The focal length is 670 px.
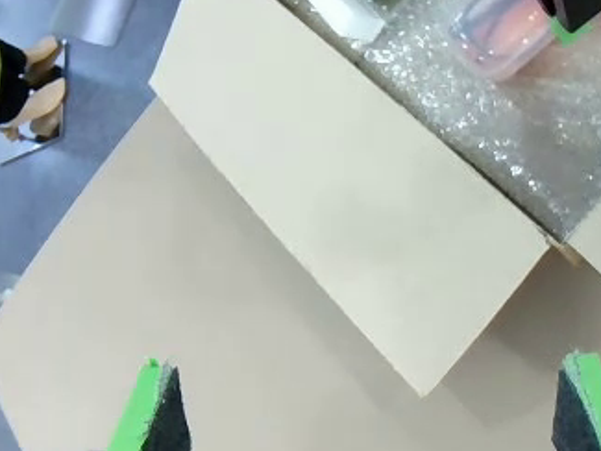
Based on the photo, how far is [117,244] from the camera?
60.4 centimetres

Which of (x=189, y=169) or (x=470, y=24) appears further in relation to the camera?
(x=189, y=169)

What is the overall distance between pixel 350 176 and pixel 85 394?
13.87 inches

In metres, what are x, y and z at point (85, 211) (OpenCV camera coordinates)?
(-0.210, -0.012, 0.632)

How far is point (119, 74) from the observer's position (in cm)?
193.9

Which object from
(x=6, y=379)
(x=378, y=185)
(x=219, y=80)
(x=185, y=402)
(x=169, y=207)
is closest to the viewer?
(x=378, y=185)

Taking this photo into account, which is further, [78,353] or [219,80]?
[78,353]

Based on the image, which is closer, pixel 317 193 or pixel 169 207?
pixel 317 193

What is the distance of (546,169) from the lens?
411mm

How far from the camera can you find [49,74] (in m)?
2.074

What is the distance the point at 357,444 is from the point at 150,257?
0.246 meters

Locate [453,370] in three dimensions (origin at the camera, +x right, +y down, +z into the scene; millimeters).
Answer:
(102, 99, 437)

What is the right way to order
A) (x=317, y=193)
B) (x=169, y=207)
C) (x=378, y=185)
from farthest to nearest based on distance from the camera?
(x=169, y=207) > (x=317, y=193) > (x=378, y=185)

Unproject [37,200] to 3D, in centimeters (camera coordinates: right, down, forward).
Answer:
(-83.0, -7.2, 200.8)

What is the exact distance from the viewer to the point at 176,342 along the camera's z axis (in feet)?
1.816

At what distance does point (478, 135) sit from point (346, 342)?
17.4cm

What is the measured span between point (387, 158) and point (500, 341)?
0.146m

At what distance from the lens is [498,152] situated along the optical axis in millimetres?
429

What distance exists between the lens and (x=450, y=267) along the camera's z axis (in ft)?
1.202

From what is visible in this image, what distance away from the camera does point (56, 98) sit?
1986 millimetres

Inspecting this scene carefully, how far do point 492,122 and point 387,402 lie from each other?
0.676 feet

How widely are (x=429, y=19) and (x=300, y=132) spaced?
0.138 metres

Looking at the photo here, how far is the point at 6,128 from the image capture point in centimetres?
206.0
